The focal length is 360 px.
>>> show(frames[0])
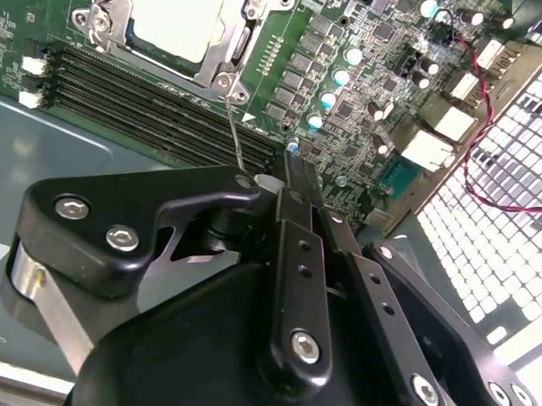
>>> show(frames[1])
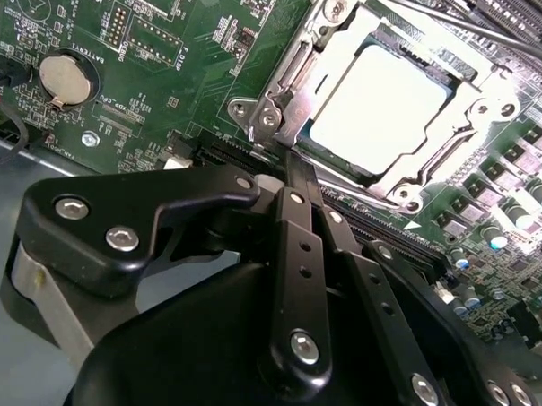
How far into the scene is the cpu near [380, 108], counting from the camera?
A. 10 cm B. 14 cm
B
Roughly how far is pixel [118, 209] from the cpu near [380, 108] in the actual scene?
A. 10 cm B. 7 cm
A
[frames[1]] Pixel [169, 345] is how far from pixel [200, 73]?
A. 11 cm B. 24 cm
A
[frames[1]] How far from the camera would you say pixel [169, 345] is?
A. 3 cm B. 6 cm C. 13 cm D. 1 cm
B
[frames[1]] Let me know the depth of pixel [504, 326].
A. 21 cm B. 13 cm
A
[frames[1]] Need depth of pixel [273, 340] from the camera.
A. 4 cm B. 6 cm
B
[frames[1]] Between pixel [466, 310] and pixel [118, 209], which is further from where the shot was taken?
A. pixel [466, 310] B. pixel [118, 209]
A
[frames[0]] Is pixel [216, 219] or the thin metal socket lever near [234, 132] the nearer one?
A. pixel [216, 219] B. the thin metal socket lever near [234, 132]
A
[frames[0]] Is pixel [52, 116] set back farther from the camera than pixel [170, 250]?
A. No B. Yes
B
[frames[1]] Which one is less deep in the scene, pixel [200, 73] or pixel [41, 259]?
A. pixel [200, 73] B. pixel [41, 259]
B
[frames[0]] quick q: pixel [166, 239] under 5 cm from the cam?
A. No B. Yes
A
